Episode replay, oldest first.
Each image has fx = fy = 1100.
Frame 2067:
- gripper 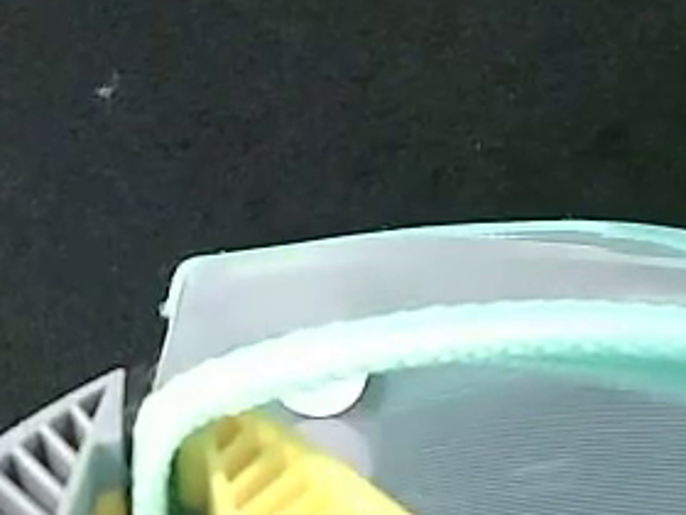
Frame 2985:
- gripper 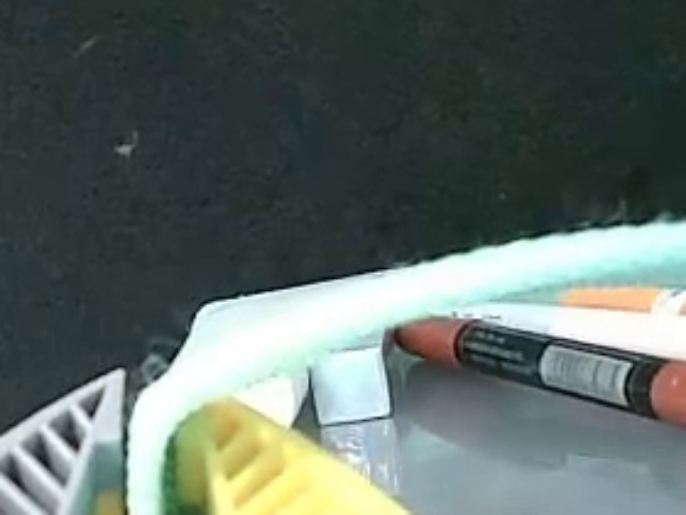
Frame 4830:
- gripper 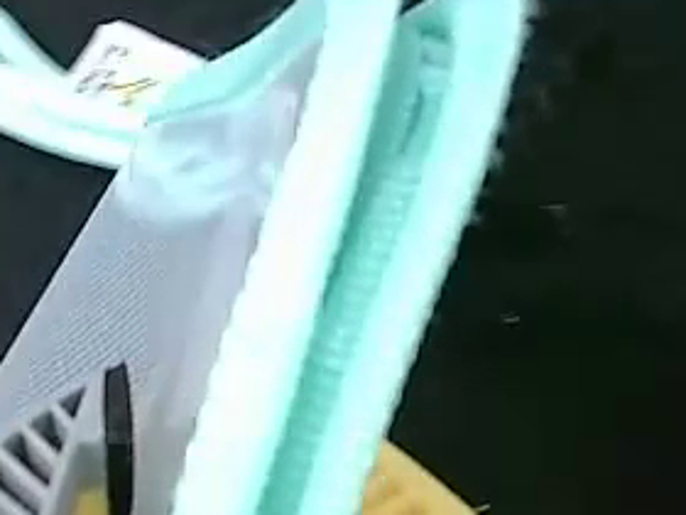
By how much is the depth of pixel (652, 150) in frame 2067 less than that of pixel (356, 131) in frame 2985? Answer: 49 mm
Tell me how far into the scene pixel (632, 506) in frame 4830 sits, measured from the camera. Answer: 221 mm
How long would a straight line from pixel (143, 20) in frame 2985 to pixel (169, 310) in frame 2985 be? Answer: 106 mm
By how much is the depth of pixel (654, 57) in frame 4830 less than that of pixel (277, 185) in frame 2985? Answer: 71 mm
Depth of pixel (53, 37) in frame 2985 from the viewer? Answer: 364 mm
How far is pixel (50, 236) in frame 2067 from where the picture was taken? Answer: 284 mm
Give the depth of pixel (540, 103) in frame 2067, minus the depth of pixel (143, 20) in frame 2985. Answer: -69 mm
